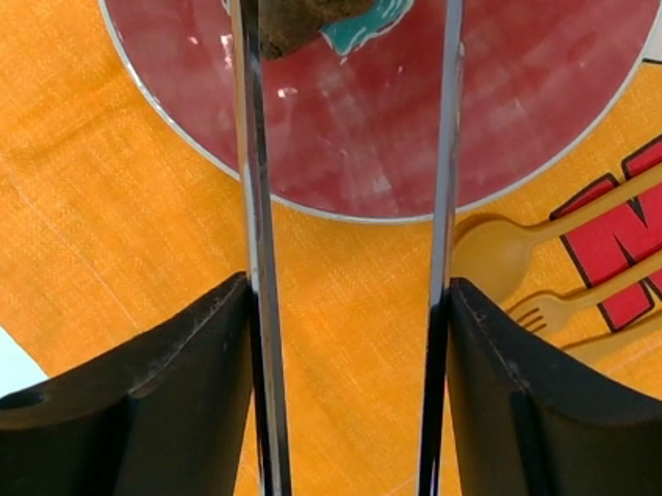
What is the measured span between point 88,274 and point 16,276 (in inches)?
1.19

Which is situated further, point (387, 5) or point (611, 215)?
point (611, 215)

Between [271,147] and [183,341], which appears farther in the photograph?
[271,147]

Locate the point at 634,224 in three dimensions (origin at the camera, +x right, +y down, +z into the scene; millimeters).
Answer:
(142, -11, 276)

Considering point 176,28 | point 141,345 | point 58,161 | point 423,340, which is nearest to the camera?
point 141,345

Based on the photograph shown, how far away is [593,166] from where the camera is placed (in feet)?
0.877

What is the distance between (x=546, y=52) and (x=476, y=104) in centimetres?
3.5

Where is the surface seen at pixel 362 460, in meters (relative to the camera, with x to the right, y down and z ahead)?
(0.016, 0.106, 0.311)

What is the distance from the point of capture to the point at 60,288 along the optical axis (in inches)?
10.90

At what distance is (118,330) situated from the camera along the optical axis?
0.934ft

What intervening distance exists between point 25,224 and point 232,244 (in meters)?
0.087

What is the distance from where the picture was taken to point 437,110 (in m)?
0.247

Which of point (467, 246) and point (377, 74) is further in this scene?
point (467, 246)

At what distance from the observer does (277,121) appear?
9.60 inches

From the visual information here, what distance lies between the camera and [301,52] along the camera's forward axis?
0.241 meters

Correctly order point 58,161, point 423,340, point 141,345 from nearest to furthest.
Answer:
point 141,345 → point 58,161 → point 423,340

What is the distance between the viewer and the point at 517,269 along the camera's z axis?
279 mm

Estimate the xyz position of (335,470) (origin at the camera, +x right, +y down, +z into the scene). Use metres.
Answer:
(0.003, 0.111, 0.312)

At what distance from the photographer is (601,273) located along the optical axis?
0.931 ft

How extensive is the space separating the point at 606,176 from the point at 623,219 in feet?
0.076

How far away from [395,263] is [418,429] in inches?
3.52

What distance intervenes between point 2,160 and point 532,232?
229mm

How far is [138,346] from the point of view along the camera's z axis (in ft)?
0.321
